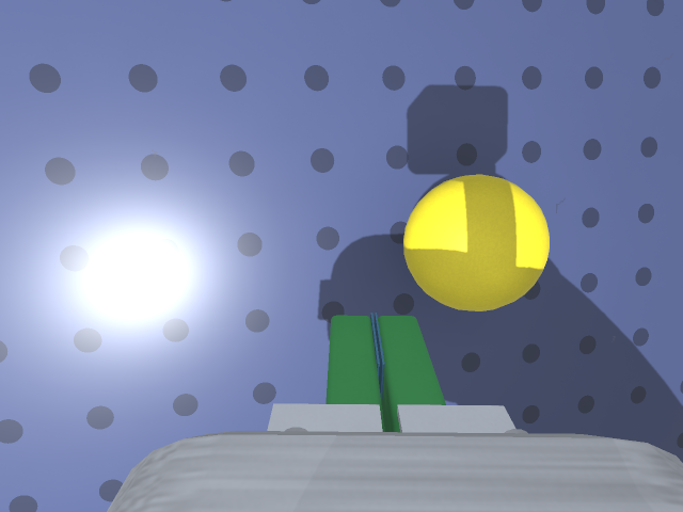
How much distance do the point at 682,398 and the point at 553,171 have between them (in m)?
0.169

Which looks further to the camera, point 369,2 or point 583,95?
point 583,95

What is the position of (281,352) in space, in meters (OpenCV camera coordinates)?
(-0.029, 0.046, 0.168)

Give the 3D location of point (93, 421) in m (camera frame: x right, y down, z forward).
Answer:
(-0.111, 0.074, 0.157)

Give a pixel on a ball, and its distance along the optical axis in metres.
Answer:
(476, 242), 0.121 metres

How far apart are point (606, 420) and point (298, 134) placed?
238 millimetres

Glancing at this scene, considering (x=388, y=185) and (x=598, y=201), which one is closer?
(x=388, y=185)

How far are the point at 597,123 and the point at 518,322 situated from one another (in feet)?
0.370

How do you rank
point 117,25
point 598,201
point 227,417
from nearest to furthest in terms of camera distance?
point 117,25 < point 227,417 < point 598,201

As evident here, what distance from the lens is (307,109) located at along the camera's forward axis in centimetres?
15.8

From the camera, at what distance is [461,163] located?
6.84 inches

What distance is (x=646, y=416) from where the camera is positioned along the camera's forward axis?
213 mm

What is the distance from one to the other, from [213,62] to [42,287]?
0.119 m

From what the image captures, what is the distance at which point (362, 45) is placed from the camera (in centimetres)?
15.9

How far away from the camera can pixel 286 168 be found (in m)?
0.159

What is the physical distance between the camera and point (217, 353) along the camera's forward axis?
0.163m

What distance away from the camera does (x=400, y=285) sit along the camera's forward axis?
0.175 m

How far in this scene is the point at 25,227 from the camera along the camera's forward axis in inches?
5.65
